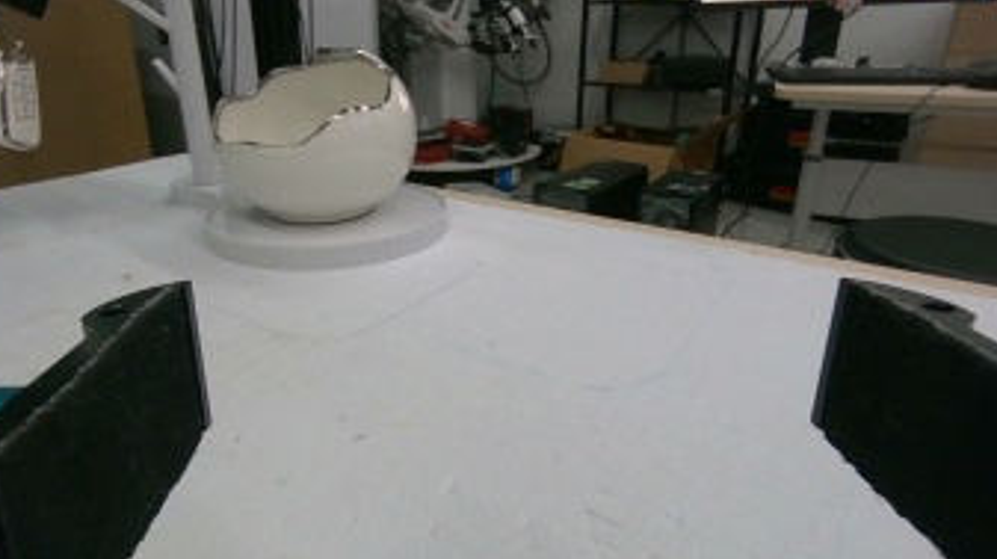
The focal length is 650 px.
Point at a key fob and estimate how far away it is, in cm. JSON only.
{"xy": [10, 66], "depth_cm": 40.8}
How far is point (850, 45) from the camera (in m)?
2.546
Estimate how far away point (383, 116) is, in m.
0.390
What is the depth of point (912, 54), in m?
2.428
